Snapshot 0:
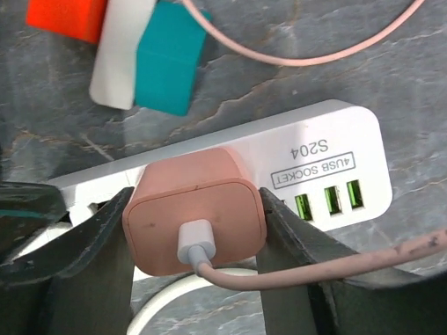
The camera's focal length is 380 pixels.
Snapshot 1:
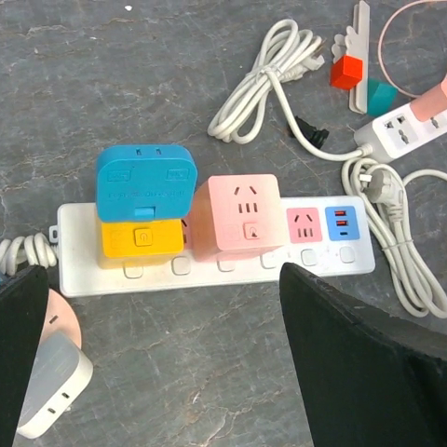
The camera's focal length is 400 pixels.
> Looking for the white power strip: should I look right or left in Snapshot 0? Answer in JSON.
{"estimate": "right"}
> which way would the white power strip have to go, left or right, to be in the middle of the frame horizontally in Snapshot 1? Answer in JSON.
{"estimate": "right"}
